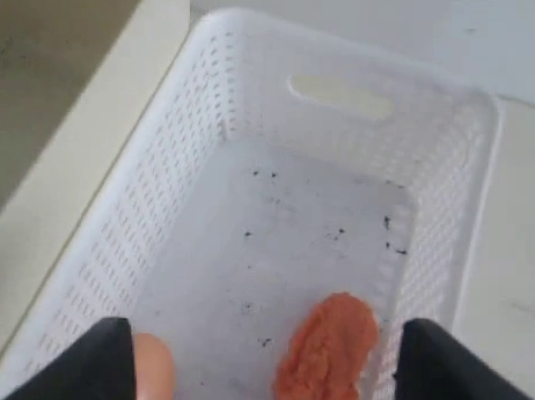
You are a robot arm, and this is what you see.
Input: In the camera's view, would moving the gripper a little to the left bring it sideways nearer to the egg near <148, 390>?
Output: yes
Input: Pushing the egg near <148, 390> leftward: does that bring it nearer the image centre?
Output: no
